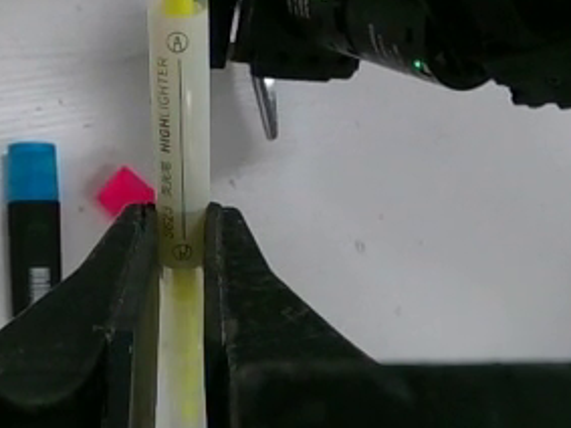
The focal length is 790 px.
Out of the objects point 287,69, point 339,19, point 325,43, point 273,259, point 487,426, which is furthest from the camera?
point 273,259

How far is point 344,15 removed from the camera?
332 millimetres

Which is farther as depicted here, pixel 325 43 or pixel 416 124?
pixel 416 124

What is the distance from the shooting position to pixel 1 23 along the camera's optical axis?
0.429m

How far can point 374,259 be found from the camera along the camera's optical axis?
19.94 inches

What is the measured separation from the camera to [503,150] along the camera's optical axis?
0.580 m

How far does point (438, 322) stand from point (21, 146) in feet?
0.919

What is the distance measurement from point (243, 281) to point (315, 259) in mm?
385

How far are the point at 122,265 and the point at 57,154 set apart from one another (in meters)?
0.339

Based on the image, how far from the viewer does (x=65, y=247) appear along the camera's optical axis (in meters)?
0.418

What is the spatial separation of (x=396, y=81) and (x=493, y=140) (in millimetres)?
86

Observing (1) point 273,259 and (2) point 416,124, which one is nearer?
(1) point 273,259

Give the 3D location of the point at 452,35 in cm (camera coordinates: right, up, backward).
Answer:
(6.2, 6.7, -29.5)

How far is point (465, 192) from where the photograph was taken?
0.554 metres

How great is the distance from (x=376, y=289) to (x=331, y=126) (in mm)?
108

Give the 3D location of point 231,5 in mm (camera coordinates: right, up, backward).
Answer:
(-27, 103, -381)

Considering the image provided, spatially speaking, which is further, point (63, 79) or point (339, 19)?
point (63, 79)

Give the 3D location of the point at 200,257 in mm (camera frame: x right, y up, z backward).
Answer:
(-15, -7, -138)

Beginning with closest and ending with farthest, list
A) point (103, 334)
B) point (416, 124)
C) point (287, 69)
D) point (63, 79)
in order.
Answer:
point (103, 334), point (287, 69), point (63, 79), point (416, 124)

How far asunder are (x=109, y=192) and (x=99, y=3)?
0.122 meters

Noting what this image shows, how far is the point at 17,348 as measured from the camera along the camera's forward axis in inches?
3.16

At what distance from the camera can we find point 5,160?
41.3cm

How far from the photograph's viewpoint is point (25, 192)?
15.82 inches
